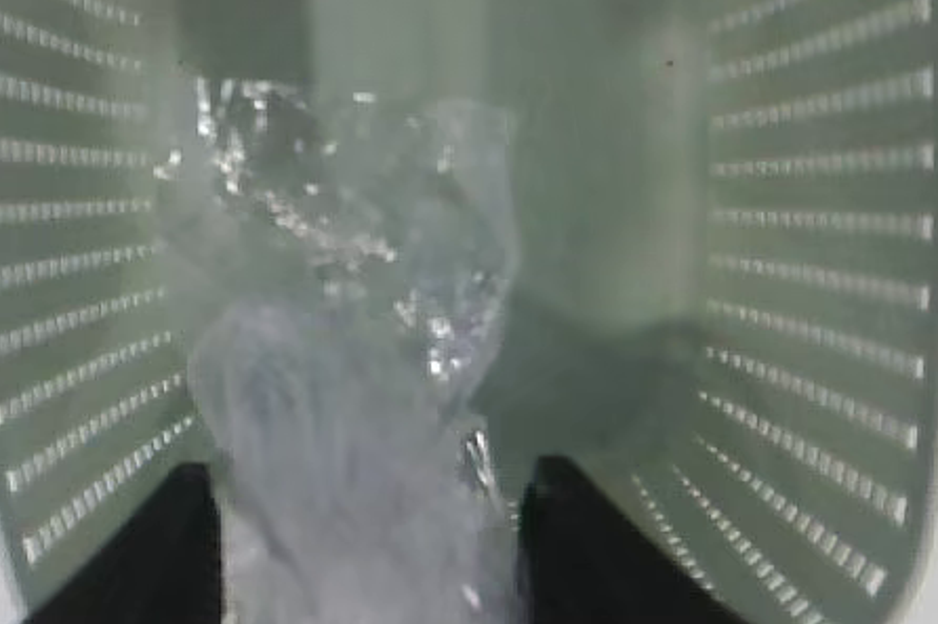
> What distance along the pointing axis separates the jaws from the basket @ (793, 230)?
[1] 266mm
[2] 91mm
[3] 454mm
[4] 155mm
[2]
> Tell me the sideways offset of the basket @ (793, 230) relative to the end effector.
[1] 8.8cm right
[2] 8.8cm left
[1]
